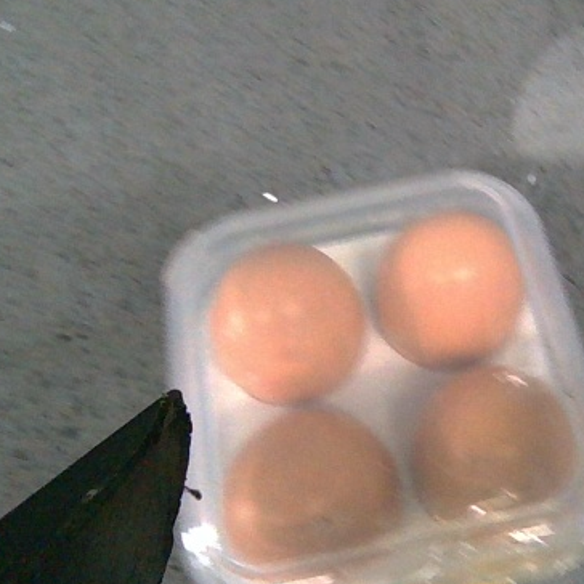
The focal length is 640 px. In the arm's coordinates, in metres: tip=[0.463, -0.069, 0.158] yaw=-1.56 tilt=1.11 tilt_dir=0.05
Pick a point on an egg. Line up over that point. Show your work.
Egg: pixel (287, 312)
Going straight down, the gripper lands at: (442, 495)
Gap right in the image: about -0.035 m
Gap up in the image: about 0.039 m
Image right, in the arm's axes = (cos(yaw), sin(yaw)) = (cos(-1.56), sin(-1.56)) = (0.011, -1.000)
Image up, in the arm's axes = (-sin(yaw), cos(yaw)) = (1.000, 0.011)
Move = gap right * image right + gap up * image up = -0.035 * (0.011, -1.000) + 0.039 * (1.000, 0.011) = (0.039, 0.035) m
New position = tip + move = (0.463, -0.069) + (0.039, 0.035) = (0.502, -0.034) m
Distance to move = sqrt(0.039^2 + 0.035^2) = 0.052 m
Lined up before the move (within 0.02 m)? 0.052 >= 0.02, so no
